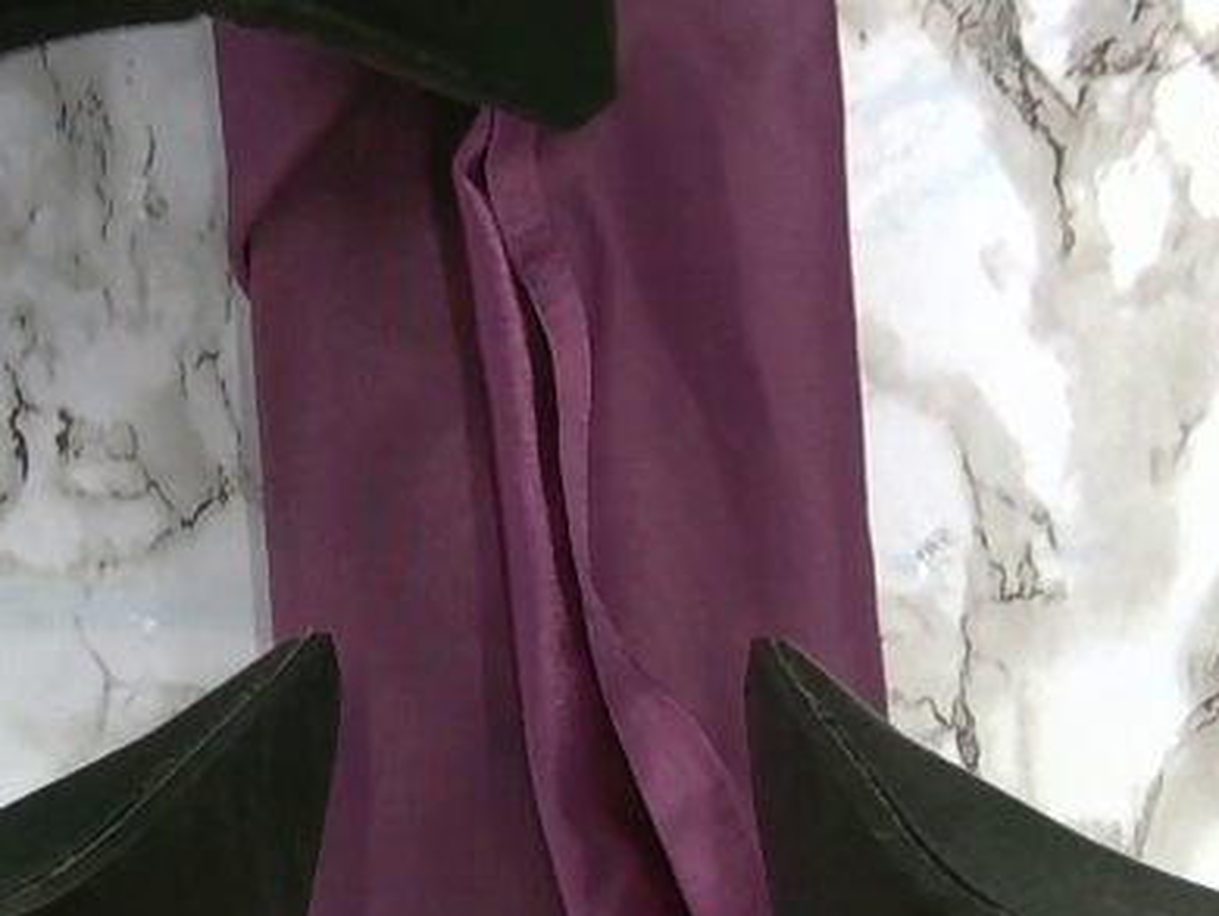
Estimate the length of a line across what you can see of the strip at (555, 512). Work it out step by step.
Real size ~ 9.7 cm
Edge pixels: (267, 534), (863, 490)
Size in pixels = sqrt((863 - 267)**2 + (534 - 490)**2) = 598 px
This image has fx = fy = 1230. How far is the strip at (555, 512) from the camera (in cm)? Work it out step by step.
Distance = focal length * real size / size in pixels = 1230 * 9.7 / 598 = 20.0 cm
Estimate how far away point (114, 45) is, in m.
0.184
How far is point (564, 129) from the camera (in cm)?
17.1
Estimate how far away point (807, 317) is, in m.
0.199
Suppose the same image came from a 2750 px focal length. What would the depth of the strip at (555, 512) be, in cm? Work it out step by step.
Distance = focal length * real size / size in pixels = 2750 * 9.7 / 598 = 44.6 cm
